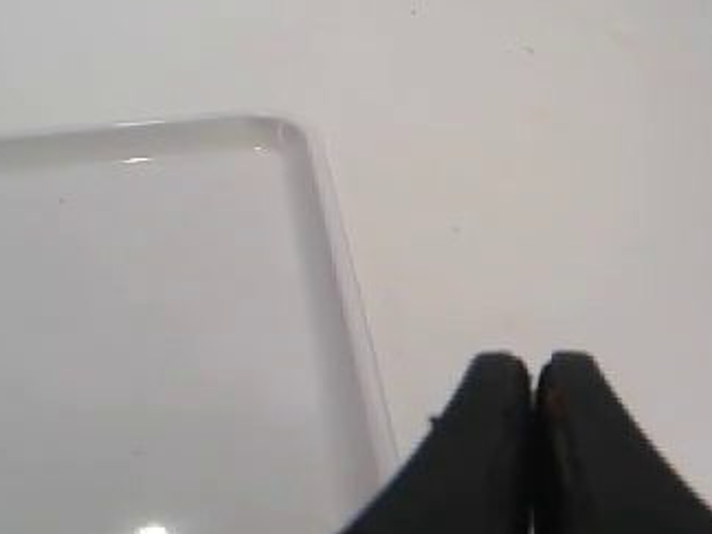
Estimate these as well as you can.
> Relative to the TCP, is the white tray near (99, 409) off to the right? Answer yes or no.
No
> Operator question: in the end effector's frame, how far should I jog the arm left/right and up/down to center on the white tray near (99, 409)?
Left by 13.4 cm, down by 11.8 cm
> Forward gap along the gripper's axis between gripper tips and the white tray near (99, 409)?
About 20.7 cm
